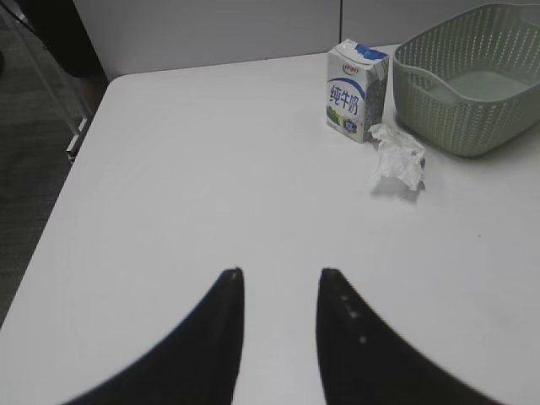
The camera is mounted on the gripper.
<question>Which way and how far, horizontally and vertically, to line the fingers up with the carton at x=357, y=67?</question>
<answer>9.4cm to the right, then 3.2cm up</answer>
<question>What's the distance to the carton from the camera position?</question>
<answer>approx. 47.1cm</answer>
